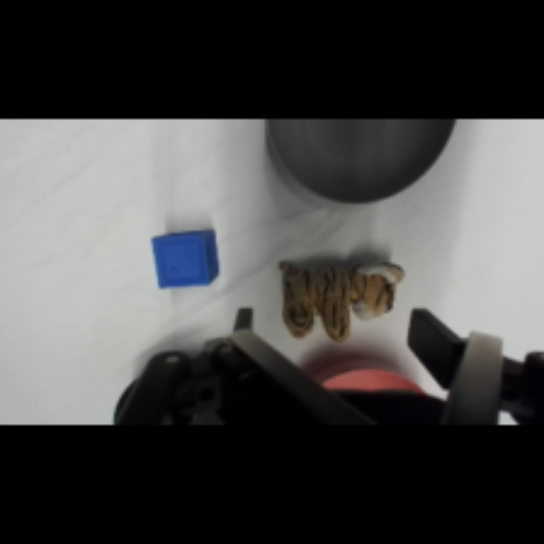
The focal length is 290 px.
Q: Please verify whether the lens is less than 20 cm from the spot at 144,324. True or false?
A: false
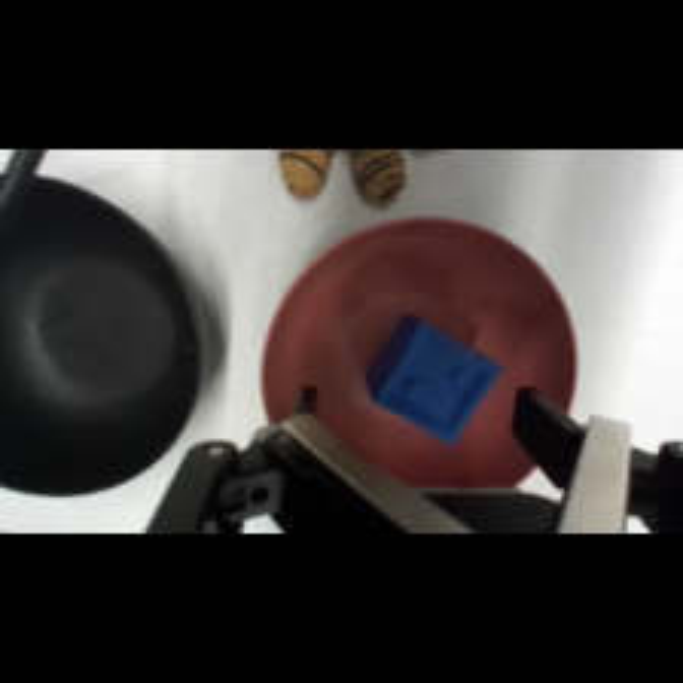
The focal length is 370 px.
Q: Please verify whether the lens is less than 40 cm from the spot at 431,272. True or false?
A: true
